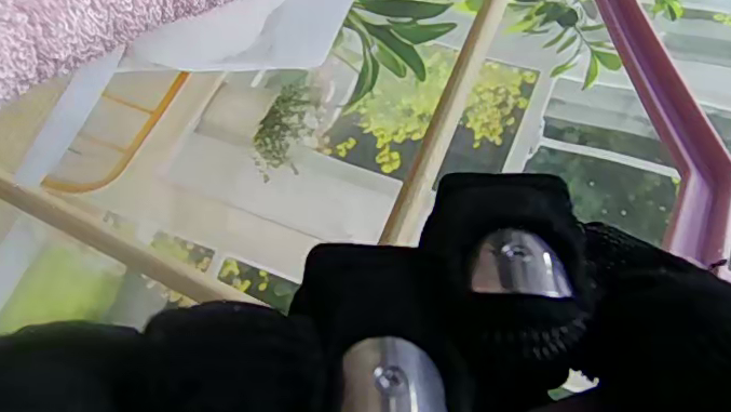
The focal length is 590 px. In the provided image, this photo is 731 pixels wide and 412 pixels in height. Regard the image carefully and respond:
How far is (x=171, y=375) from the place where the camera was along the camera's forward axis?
61 millimetres

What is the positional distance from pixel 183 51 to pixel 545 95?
15.55 inches

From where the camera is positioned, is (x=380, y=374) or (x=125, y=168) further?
(x=125, y=168)

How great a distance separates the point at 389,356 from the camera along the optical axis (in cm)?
6.4

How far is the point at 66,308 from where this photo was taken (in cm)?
54.7

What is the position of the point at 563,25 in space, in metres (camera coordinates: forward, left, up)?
(0.649, -0.216, 0.197)

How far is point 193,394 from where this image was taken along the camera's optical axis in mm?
59

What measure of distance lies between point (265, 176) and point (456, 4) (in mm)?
292

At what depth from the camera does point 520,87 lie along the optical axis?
2.010ft

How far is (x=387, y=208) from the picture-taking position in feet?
1.856

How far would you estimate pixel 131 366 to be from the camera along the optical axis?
2.44 inches

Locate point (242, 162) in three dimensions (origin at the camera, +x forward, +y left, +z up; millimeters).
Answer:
(591, 124, 43)

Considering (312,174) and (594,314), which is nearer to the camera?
(594,314)

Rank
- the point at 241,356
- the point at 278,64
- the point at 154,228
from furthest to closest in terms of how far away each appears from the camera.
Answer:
the point at 278,64, the point at 154,228, the point at 241,356

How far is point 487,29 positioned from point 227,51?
0.371 m

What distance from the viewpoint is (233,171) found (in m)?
0.588

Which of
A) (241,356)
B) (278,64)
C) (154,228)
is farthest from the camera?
(278,64)

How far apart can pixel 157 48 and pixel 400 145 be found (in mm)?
301

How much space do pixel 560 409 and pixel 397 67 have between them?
0.578 metres

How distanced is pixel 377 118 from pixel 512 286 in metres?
0.539

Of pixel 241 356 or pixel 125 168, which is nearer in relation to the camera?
pixel 241 356

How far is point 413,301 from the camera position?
0.072m

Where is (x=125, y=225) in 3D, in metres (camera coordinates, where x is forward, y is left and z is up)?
(0.574, 0.235, -0.019)
